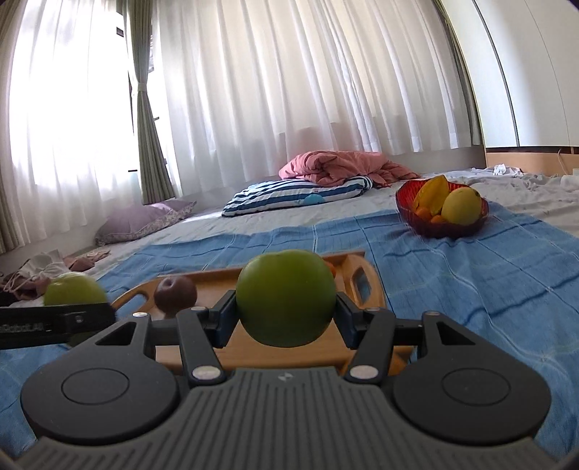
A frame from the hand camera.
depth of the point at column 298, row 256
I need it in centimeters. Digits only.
12.5
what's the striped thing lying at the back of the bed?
it looks like a folded piece of cloth with dark and white stripes.
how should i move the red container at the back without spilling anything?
keep it level and lift it slowly with support underneath so the fruit doesn't roll out.
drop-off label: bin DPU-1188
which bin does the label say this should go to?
bin DPU-1188
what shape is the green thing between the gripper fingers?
it's round, pretty much like a ball.
